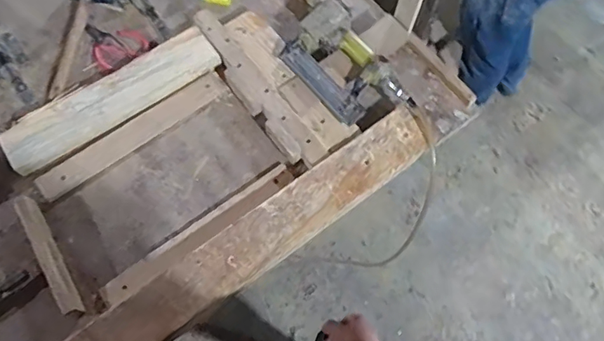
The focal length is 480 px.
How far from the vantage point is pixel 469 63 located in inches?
55.80

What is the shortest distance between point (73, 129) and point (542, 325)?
55.33 inches

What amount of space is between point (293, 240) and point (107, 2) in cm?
64.2

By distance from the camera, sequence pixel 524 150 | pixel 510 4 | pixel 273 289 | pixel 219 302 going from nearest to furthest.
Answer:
pixel 219 302
pixel 510 4
pixel 273 289
pixel 524 150

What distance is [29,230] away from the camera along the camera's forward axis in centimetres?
82.0

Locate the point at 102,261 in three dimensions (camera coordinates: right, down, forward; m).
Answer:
(-0.345, 0.157, 0.843)

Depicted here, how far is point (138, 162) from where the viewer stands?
90.6 cm

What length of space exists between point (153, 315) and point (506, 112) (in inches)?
56.24

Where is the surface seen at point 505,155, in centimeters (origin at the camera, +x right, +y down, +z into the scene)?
(70.6, -5.2, 164.6)

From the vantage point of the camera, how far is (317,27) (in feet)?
3.04

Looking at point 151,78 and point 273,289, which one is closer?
point 151,78

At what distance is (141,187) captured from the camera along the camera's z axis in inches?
35.07

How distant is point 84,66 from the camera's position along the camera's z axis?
3.175 ft

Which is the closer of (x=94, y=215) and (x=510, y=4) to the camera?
(x=94, y=215)

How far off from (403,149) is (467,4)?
542 mm

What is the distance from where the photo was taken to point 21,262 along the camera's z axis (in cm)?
82.8

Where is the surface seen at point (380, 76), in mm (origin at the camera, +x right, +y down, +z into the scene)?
(146, -176, 894)

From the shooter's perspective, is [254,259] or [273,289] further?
[273,289]

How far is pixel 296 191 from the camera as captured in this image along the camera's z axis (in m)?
0.83

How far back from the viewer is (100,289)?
811mm

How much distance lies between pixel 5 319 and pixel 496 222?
135.3 cm

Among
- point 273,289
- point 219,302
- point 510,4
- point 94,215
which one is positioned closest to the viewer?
point 219,302

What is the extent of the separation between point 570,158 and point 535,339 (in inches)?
24.49
